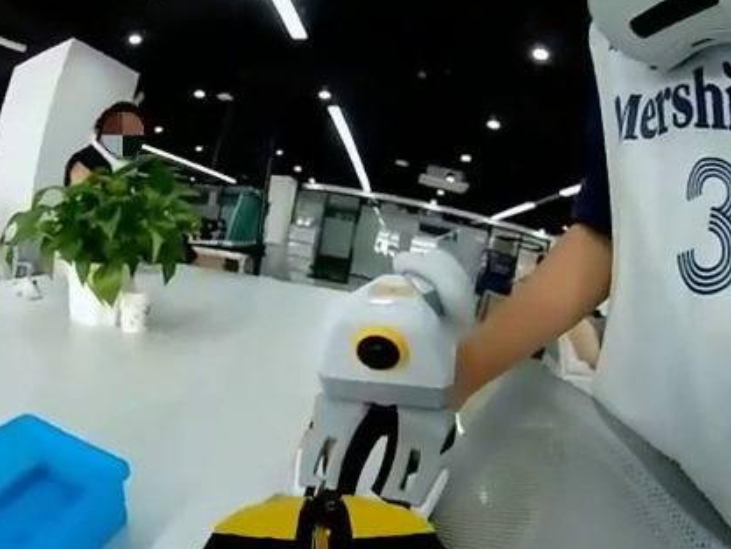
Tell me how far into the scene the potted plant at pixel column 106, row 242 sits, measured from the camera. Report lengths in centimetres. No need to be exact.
It's 53 centimetres away.
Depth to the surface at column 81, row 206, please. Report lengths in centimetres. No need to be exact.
Roughly 50 centimetres.
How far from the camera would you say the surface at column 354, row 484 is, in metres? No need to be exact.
0.18 metres from the camera.
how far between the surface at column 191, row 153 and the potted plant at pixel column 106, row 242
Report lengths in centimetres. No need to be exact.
It's about 474 centimetres.
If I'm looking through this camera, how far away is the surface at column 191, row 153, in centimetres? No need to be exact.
Roughly 454 centimetres.
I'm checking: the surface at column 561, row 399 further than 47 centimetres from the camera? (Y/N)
N
